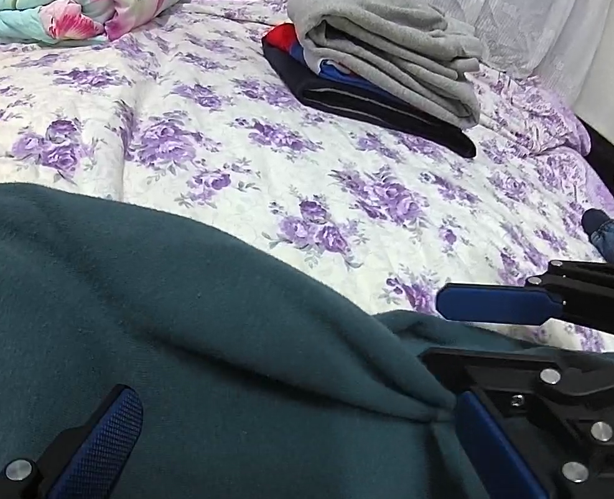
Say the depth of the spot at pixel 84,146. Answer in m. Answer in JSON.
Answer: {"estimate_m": 0.167}
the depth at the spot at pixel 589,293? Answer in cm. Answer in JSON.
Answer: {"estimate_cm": 13.7}
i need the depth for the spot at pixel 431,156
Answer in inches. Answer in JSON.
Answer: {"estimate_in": 14.6}
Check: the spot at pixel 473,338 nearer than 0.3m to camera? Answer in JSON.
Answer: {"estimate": true}
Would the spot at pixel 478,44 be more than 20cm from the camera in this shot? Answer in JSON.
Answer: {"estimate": true}
